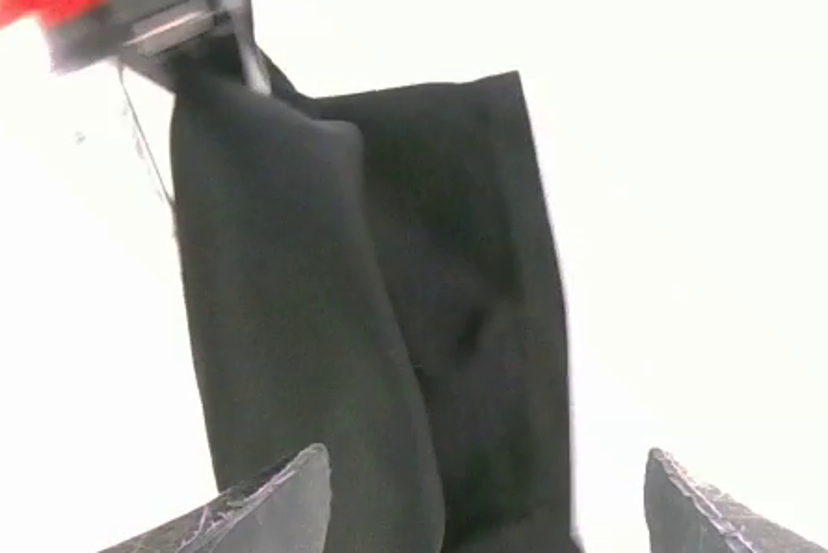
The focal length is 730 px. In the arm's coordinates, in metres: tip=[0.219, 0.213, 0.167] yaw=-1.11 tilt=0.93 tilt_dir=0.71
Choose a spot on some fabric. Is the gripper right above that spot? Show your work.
Fabric: at (440, 423)
Spot straight below the gripper: (620, 425)
Gap right in the picture ≈ -0.080 m
Gap up in the picture ≈ -0.001 m
Picture right, in the arm's axes = (cos(yaw), sin(yaw)) = (cos(-1.11), sin(-1.11)) = (0.445, -0.896)
Picture up, in the arm's axes = (-sin(yaw), cos(yaw)) = (0.896, 0.445)
Move = gap right * picture right + gap up * picture up = -0.080 * (0.445, -0.896) + (-0.001) * (0.896, 0.445) = (-0.036, 0.071) m
Target = tip + move = (0.219, 0.213) + (-0.036, 0.071) = (0.183, 0.284) m
Length of the move = sqrt((-0.036)^2 + 0.071^2) = 0.080 m
Lined up (within 0.02 m)? 0.080 >= 0.02, so no
